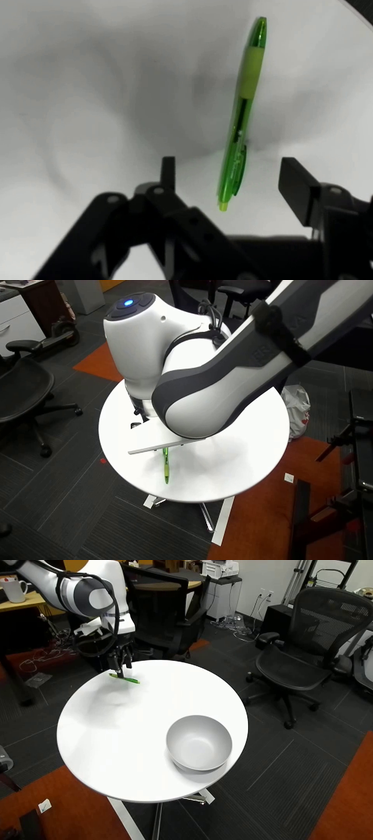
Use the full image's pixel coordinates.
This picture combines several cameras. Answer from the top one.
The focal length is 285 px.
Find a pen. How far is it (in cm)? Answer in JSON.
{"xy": [241, 116], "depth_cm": 18.9}
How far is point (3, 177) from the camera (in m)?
0.224
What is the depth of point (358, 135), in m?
0.196
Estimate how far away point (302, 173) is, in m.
0.141
